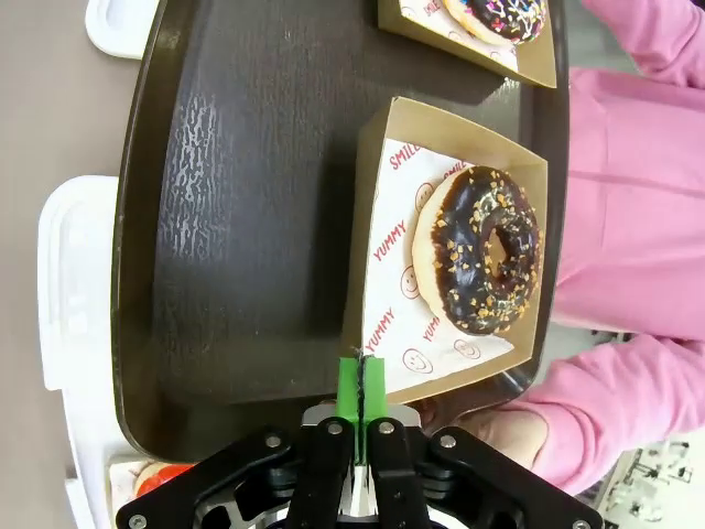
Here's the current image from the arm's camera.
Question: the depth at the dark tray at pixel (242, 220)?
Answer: 18.0cm

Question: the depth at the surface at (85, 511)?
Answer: 28.0cm

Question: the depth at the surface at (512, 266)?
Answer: 19.6cm

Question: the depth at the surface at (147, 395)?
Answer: 15.9cm

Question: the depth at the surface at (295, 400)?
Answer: 21.0cm

